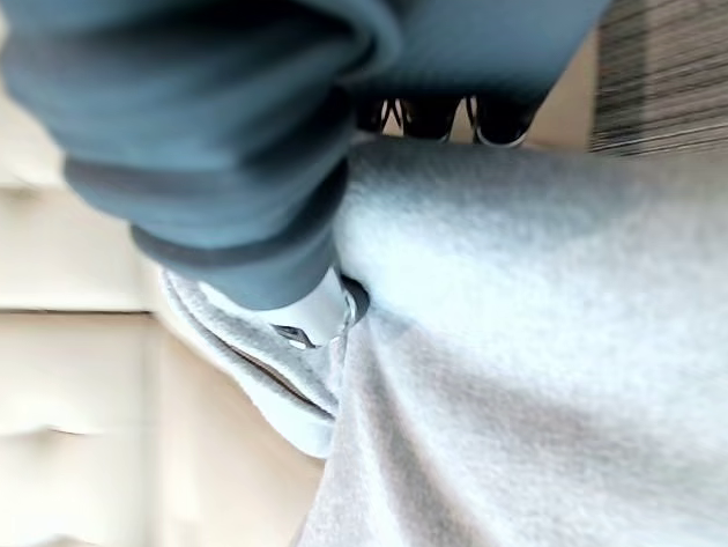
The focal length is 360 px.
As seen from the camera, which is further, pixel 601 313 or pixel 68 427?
pixel 68 427

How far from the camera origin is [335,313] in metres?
0.105

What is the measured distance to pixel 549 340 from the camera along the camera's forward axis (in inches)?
4.15

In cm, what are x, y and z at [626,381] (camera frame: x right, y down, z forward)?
(7.1, 2.9, 10.1)

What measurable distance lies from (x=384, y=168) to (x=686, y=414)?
0.102 meters

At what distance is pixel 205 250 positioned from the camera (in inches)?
2.66

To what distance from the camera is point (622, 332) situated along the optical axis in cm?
9.9

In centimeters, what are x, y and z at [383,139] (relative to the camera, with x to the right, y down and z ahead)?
(0.5, -3.5, 9.7)

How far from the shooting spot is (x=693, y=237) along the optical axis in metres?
0.089

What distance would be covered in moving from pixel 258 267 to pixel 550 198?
0.073m

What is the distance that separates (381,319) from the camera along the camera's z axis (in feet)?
0.375

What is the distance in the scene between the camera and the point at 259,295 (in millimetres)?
85

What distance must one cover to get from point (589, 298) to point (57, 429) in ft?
3.413

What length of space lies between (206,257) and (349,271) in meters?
0.050

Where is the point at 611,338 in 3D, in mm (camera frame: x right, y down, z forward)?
(66, 17, 101)

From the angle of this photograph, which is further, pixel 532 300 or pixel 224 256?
pixel 532 300

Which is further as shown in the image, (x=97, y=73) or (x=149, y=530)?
(x=149, y=530)

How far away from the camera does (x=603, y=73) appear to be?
302 mm

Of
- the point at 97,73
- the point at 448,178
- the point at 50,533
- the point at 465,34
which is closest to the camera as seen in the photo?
the point at 97,73

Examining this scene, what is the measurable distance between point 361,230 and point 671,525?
119mm

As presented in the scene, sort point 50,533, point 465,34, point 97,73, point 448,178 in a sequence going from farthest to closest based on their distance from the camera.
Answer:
point 50,533
point 448,178
point 465,34
point 97,73

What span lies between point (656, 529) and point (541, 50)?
0.417ft

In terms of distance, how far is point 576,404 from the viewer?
10.7 cm
